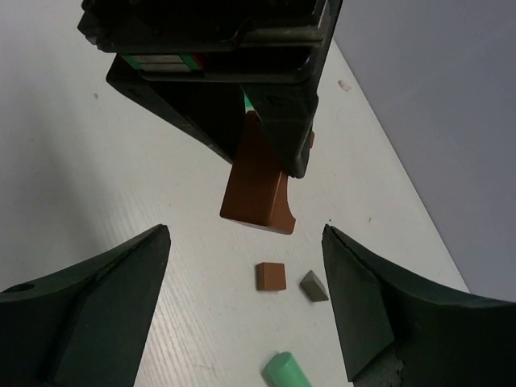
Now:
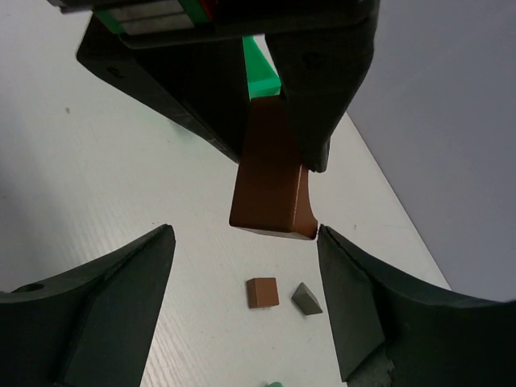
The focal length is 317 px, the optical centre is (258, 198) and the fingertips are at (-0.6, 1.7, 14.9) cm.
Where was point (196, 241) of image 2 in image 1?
[209, 224]
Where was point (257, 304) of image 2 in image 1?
[265, 287]
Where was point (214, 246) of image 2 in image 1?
[226, 230]
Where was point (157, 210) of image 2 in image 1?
[173, 193]
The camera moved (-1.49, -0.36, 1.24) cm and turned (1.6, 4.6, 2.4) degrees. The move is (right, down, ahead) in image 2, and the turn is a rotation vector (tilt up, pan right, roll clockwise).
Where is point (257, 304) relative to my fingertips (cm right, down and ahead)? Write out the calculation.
In image 1: (265, 287)
Lens distortion: small
Corrected for the turn = (265, 287) rotated by (-1.6, -4.6, -2.4) degrees = (243, 297)
Shift in x = 243 - 257 = -14 px
Pixels from centre = 243 - 258 = -15 px
Depth = (focal length * move right - pixels from centre * move ahead) / shift = (317 * (-1.49) - (-15) * 1.24) / (-14) = (-472.33 - (-18.6)) / (-14) = -453.73 / (-14) = 32.4 cm
Right of the camera = (x - centre x) * depth / focal length = (257 - 258) * 32.4 / 317 = -0.1 cm
Down from the camera = (y - centre y) * depth / focal length = (304 - 198) * 32.4 / 317 = 10.8 cm
Offset = (right, down, depth) - fingertips = (-0.1, 10.8, 32.4) - (-0.6, 1.7, 14.9) = (0.5, 9.1, 17.5) cm
Between the fingers? no
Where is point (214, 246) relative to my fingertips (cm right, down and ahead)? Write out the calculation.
In image 1: (226, 230)
Lens distortion: small, but the parallax is too slight for a reliable depth
Depth ≈ 34.0 cm
Right of the camera = (x - centre x) * depth / focal length = (214 - 258) * 34.0 / 317 = -4.7 cm
Down from the camera = (y - centre y) * depth / focal length = (246 - 198) * 34.0 / 317 = 5.1 cm
Offset = (right, down, depth) - fingertips = (-4.7, 5.1, 34.0) - (-0.6, 1.7, 14.9) = (-4.1, 3.4, 19.1) cm
Between the fingers? no
